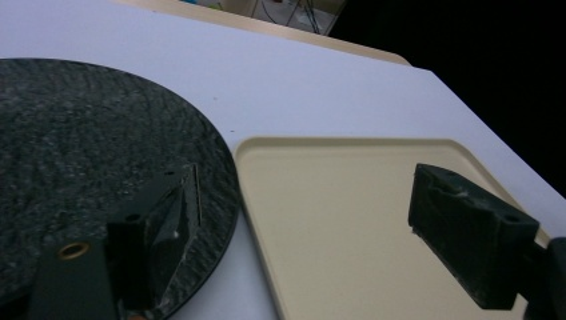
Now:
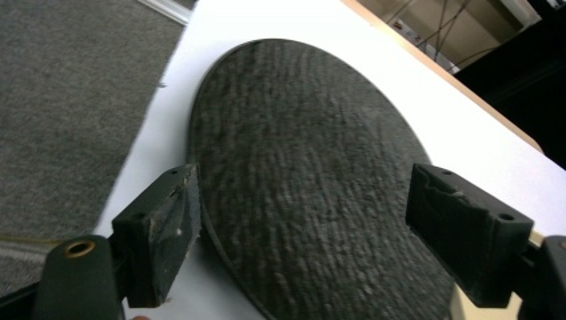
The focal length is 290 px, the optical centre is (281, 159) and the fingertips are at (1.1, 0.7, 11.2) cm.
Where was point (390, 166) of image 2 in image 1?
[157, 142]
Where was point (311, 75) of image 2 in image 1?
[23, 88]
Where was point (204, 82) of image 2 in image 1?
out of view
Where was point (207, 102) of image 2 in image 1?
out of view
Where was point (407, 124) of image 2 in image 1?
[174, 93]
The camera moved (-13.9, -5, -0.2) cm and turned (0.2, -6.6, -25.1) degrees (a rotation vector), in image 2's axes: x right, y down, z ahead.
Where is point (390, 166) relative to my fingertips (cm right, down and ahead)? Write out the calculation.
Same point in image 1: (157, 142)
Lens distortion: small
Without the rotation = (157, 142) rotated by (-0.2, 6.6, 25.1) degrees = (212, 102)
Shift in x = 212 − 390 = -178 px
Pixels from centre = 212 − 281 = -69 px
Depth = (focal length × move right − pixels from centre × move ahead) ÷ shift = (290 × (-13.9) − (-69) × (-0.2)) ÷ (-178) = (-4031 − 13.8) ÷ (-178) = -4044.8 ÷ (-178) = 22.7 cm
Right of the camera = (x − centre x) × depth ÷ focal length = (390 − 281) × 22.7 ÷ 290 = 8.5 cm
Down from the camera = (y − centre y) × depth ÷ focal length = (166 − 159) × 22.7 ÷ 290 = 0.5 cm
Offset = (right, down, depth) − fingertips = (8.5, 0.5, 22.7) − (1.1, 0.7, 11.2) = (7.4, -0.2, 11.5) cm
If I closed now, would that point be between the fingertips? no
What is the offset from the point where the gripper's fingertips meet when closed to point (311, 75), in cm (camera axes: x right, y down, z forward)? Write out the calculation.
Same point in image 1: (23, 88)
Lens distortion: small
Without the rotation = (23, 88) rotated by (-0.2, 6.6, 25.1) degrees = (125, 7)
Shift in x = 125 − 311 = -186 px
Pixels from centre = 125 − 281 = -156 px
Depth = (focal length × move right − pixels from centre × move ahead) ÷ shift = (290 × (-13.9) − (-156) × (-0.2)) ÷ (-186) = (-4031 − 31.2) ÷ (-186) = -4062.2 ÷ (-186) = 21.8 cm
Right of the camera = (x − centre x) × depth ÷ focal length = (311 − 281) × 21.8 ÷ 290 = 2.3 cm
Down from the camera = (y − centre y) × depth ÷ focal length = (75 − 159) × 21.8 ÷ 290 = -6.3 cm
Offset = (right, down, depth) − fingertips = (2.3, -6.3, 21.8) − (1.1, 0.7, 11.2) = (1.2, -7.0, 10.6) cm
If I closed now, would that point be between the fingertips? no
